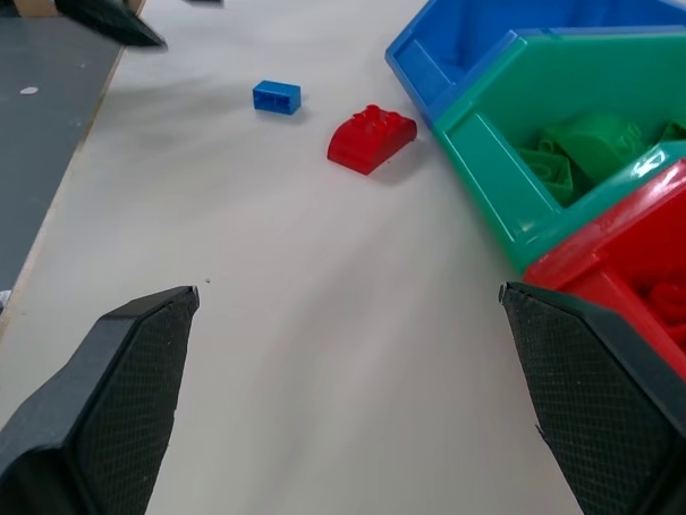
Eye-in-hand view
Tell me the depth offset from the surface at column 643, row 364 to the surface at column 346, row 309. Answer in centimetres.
approximately 14.6cm
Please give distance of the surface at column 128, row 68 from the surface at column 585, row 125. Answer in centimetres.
approximately 37.6cm
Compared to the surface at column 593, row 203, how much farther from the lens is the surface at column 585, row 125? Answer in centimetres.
approximately 7.2cm
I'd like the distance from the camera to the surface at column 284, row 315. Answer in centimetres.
approximately 20.8cm
